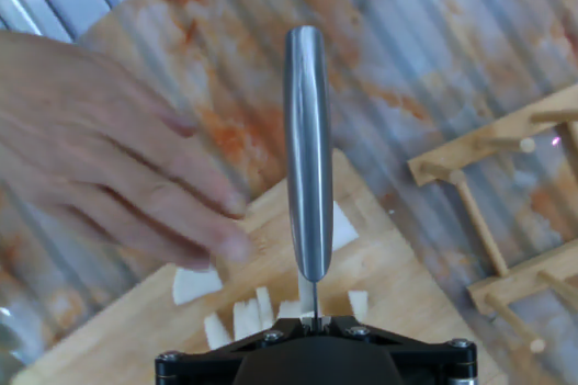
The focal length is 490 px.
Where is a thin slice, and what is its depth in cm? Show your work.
Pixel: (197, 284)
Opposite edges: (173, 286), (221, 284)
Apparent span = √((221 − 173)² + (286 − 284)²) = 48 px
Physical span ≈ 3.7 cm
Depth = focal length × physical span / apparent span = 490 × 3.7 / 48 = 37.8 cm
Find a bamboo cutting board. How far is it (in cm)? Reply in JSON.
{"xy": [144, 326], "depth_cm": 39.8}
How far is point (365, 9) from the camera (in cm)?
38.5
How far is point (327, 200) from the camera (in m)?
0.169
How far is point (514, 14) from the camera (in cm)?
38.0
